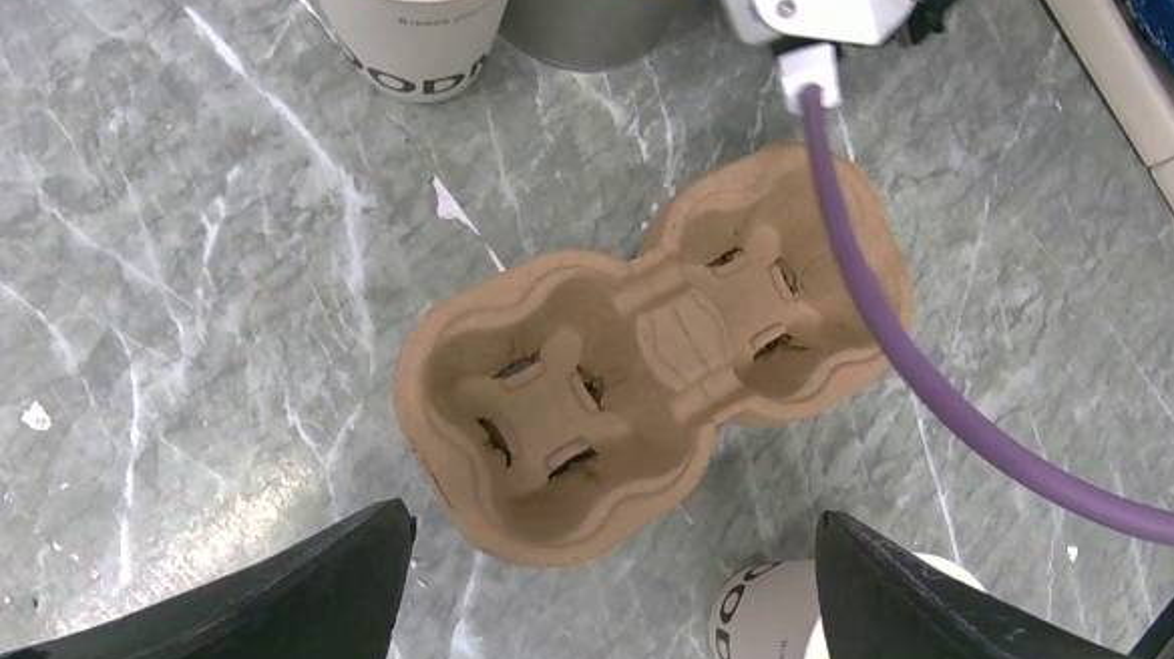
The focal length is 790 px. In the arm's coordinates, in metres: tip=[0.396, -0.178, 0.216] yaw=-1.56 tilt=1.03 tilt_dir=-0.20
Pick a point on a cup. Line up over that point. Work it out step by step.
Cup: at (413, 15)
Where the gripper would land: (504, 524)
Offset right in the picture ≈ -0.039 m
Offset up in the picture ≈ 0.159 m
Picture right, in the arm's axes = (cos(yaw), sin(yaw)) = (cos(-1.56), sin(-1.56)) = (0.011, -1.000)
Picture up, in the arm's axes = (-sin(yaw), cos(yaw)) = (1.000, 0.011)
Move = offset right × picture right + offset up × picture up = -0.039 × (0.011, -1.000) + 0.159 × (1.000, 0.011) = (0.159, 0.041) m
Target = tip + move = (0.396, -0.178) + (0.159, 0.041) = (0.555, -0.137) m
Distance to move = √(0.159² + 0.041²) = 0.164 m
Lined up to begin with (within 0.02 m)? 0.164 ≥ 0.02, so no
